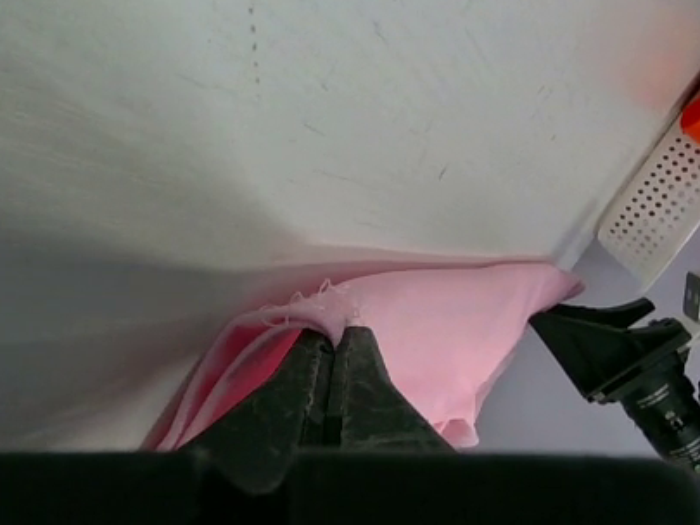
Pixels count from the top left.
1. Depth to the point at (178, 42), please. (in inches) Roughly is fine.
3
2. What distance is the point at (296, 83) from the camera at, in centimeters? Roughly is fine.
11
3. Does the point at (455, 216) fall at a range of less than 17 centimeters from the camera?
No
